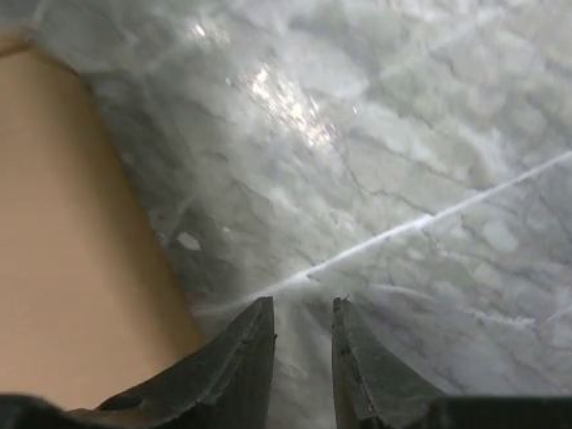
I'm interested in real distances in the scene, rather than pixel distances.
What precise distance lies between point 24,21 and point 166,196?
0.07 metres

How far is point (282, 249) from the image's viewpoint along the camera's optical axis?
16.2 cm

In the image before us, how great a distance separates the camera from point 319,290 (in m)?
0.16

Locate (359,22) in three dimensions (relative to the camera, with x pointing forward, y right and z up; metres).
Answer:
(0.136, 0.019, 0.050)

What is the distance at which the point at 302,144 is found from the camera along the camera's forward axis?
0.493 feet

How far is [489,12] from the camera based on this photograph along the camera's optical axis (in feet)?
0.40

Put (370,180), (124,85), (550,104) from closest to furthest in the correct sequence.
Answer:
(550,104)
(370,180)
(124,85)

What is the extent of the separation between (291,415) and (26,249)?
0.10 m

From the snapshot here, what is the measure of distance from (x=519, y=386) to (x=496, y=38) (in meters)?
0.10

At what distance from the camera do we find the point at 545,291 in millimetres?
133

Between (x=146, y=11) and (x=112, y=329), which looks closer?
(x=112, y=329)

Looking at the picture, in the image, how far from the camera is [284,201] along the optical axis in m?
0.16

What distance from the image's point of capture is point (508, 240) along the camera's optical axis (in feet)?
0.44

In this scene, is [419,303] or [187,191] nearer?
[419,303]

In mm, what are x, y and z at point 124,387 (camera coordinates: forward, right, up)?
(139, -43, -47)

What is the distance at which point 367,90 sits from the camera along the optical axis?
13.9cm

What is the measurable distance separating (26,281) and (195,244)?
0.176ft

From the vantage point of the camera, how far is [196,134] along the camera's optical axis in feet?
0.54

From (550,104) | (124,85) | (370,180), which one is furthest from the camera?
(124,85)

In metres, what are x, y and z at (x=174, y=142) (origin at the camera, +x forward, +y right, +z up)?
(0.167, -0.035, 0.023)

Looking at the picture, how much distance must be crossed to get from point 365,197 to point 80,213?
0.251 ft
